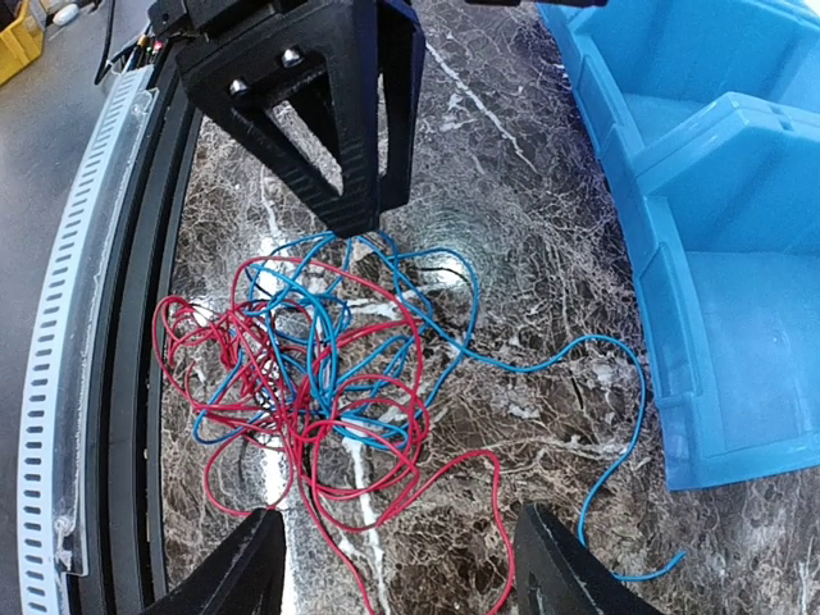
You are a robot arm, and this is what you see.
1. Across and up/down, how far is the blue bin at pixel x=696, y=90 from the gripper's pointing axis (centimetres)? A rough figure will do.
right by 25 centimetres and up by 13 centimetres
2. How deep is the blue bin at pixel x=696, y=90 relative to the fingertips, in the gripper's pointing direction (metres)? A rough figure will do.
about 0.27 metres
